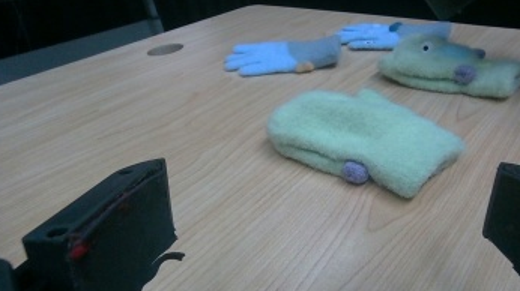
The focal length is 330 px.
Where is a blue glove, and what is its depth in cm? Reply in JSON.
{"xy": [260, 59], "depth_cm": 35.8}
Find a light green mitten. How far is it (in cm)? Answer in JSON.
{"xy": [353, 135], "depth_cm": 20.0}
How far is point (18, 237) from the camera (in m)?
0.182
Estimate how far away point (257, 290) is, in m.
0.143
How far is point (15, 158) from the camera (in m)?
0.252
